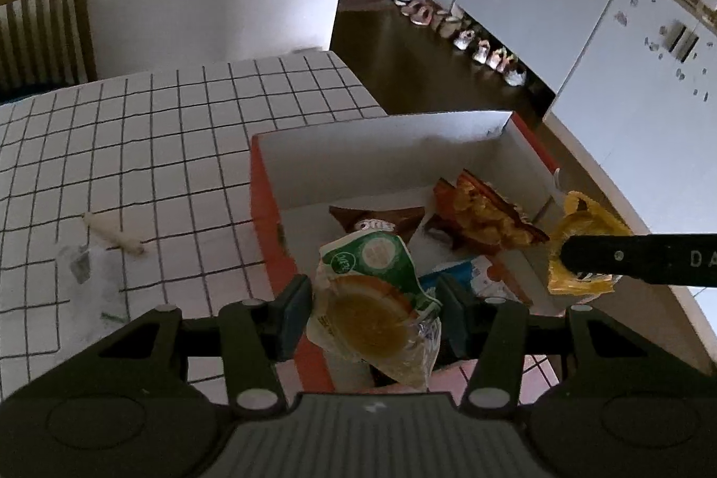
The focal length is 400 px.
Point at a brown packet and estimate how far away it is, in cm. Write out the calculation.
Pixel: (403, 220)
Opposite edges: (340, 224), (418, 225)
Span in the image = sqrt((418 - 340)^2 + (225 - 224)^2) = 78 px
True span ≈ 7.1 cm
Depth = focal length * true span / span in the image = 400 * 7.1 / 78 = 36.4 cm
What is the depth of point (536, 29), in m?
1.85
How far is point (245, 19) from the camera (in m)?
1.11
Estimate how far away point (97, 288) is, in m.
0.25
